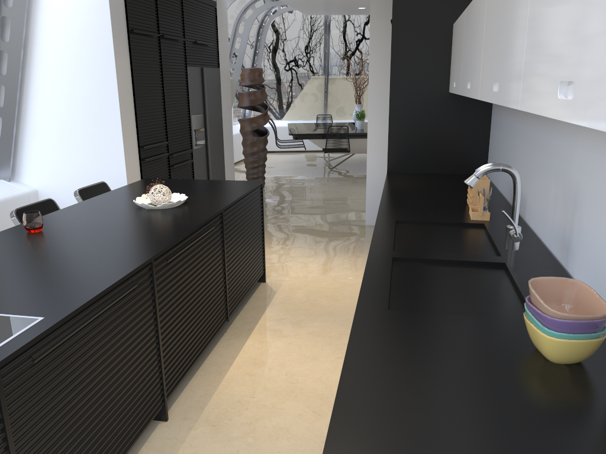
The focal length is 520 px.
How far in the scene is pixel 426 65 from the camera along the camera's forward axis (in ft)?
13.8

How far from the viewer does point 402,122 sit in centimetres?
436

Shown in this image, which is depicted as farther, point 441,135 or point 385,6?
point 385,6

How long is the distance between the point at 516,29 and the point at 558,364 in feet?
3.37

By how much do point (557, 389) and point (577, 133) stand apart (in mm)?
1190

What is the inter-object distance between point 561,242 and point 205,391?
1.93m

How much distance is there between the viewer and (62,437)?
1.78 m

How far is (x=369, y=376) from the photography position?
4.54ft

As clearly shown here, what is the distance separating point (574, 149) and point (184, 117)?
4.70m

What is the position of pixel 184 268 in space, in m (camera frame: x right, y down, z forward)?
(-0.62, 0.22, 2.74)

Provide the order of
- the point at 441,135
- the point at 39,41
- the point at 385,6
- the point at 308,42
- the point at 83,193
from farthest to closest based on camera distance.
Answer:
1. the point at 308,42
2. the point at 385,6
3. the point at 39,41
4. the point at 441,135
5. the point at 83,193

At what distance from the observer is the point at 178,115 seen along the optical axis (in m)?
5.87

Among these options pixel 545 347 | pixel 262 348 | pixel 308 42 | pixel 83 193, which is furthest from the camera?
pixel 308 42

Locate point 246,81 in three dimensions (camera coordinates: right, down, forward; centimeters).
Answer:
(-84, -216, 780)

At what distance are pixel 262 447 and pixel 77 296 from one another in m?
1.10

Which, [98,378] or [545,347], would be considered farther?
[98,378]

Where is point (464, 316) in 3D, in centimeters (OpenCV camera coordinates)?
(53, 30, 173)

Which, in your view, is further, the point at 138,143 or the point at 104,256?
the point at 138,143

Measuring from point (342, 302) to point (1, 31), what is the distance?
3.86 m

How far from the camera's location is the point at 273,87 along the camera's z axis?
12380mm

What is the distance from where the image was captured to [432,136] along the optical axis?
4347 mm

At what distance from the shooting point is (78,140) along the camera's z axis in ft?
16.1

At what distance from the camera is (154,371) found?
2.45 metres
